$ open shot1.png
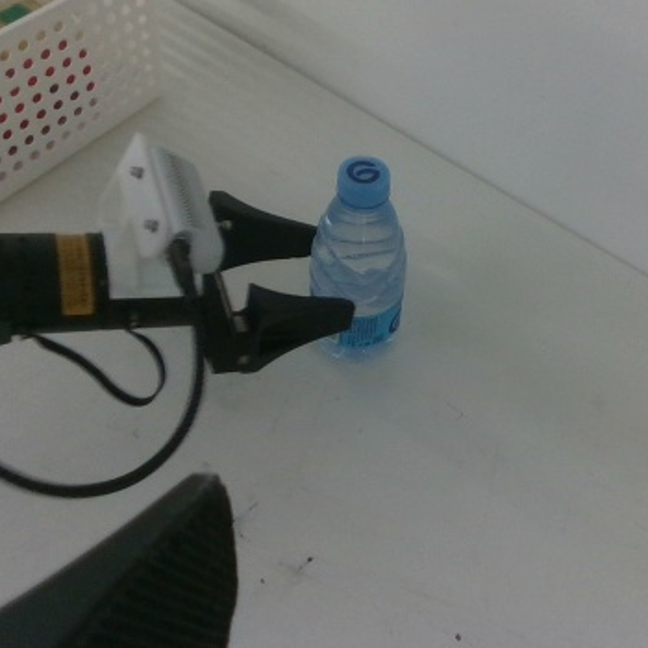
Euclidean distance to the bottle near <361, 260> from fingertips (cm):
42.2
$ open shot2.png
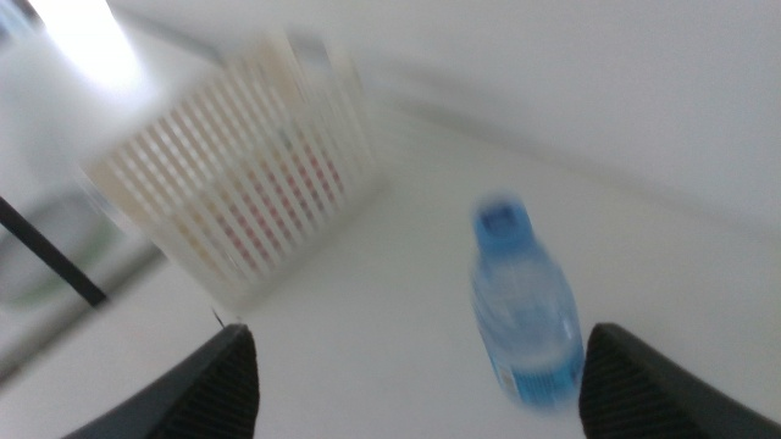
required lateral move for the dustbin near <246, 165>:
left
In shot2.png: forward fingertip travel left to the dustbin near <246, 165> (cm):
38.1
